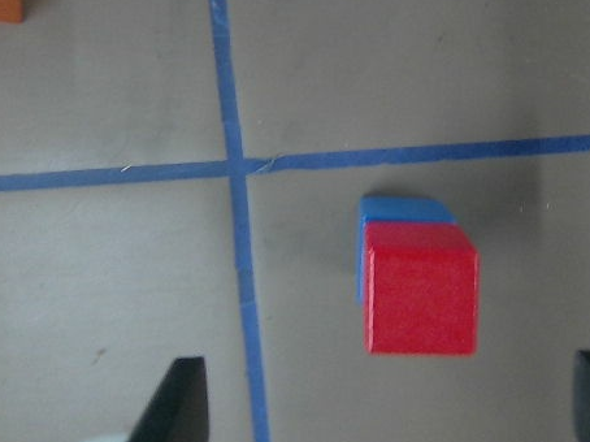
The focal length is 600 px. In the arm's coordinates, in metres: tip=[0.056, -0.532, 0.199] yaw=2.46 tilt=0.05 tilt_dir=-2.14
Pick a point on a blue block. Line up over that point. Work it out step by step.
Blue block: at (374, 208)
Spot straight below the gripper: (371, 268)
Error right in the image ≈ 0.004 m
Error up in the image ≈ 0.015 m
Image right, in the arm's axes = (cos(yaw), sin(yaw)) = (cos(2.46), sin(2.46)) = (-0.777, 0.630)
Image up, in the arm's axes = (-sin(yaw), cos(yaw)) = (-0.630, -0.777)
Move = error right × image right + error up × image up = 0.004 × (-0.777, 0.630) + 0.015 × (-0.630, -0.777) = (-0.013, -0.009) m
Target = tip + move = (0.056, -0.532) + (-0.013, -0.009) = (0.043, -0.541) m
Length of the move = √((-0.013)² + (-0.009)²) = 0.016 m
Lined up before moving (within 0.02 m)? 0.016 < 0.02, so yes
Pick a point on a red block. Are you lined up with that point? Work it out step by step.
Red block: at (421, 276)
Spot straight below the gripper: (371, 268)
Error right in the image ≈ 0.022 m
Error up in the image ≈ -0.004 m
Image right, in the arm's axes = (cos(yaw), sin(yaw)) = (cos(2.46), sin(2.46)) = (-0.777, 0.630)
Image up, in the arm's axes = (-sin(yaw), cos(yaw)) = (-0.630, -0.777)
Move = error right × image right + error up × image up = 0.022 × (-0.777, 0.630) + (-0.004) × (-0.630, -0.777) = (-0.015, 0.017) m
Target = tip + move = (0.056, -0.532) + (-0.015, 0.017) = (0.041, -0.515) m
Length of the move = √((-0.015)² + 0.017²) = 0.023 m
Lined up (within 0.02 m)? 0.023 ≥ 0.02, so no
